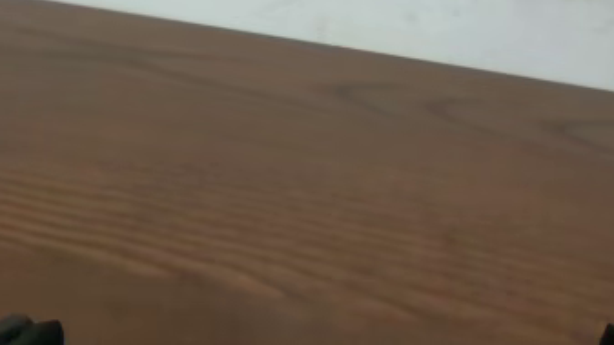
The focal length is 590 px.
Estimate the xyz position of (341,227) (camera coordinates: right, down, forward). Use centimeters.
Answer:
(2.2, 3.4, 37.6)

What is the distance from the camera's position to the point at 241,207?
382mm

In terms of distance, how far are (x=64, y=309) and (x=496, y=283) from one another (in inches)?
9.33

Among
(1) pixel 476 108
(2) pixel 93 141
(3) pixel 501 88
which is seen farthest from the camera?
(3) pixel 501 88

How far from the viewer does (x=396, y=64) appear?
1.932 feet

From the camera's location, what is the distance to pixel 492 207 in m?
0.408

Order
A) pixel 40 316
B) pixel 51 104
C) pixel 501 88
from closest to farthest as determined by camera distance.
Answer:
pixel 40 316 → pixel 51 104 → pixel 501 88

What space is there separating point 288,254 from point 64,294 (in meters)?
0.121

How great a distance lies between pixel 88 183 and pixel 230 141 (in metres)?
0.104

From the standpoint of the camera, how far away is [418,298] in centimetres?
33.3

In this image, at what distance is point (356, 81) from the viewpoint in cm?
54.7

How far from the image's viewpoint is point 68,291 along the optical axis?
12.36 inches

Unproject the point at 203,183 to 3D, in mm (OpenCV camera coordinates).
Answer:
(-68, 7, 399)

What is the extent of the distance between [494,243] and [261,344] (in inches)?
6.59

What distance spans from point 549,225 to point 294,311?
7.64 inches

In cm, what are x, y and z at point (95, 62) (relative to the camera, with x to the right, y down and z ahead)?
(-18.5, -9.7, 52.4)

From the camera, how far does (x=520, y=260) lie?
0.367m

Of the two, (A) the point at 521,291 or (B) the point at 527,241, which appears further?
(B) the point at 527,241

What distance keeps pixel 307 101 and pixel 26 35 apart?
0.273 m

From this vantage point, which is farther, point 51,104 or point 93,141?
point 51,104

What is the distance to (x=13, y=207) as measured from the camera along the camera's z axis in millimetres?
361

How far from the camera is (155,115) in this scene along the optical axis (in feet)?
1.516

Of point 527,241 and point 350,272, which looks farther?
point 527,241
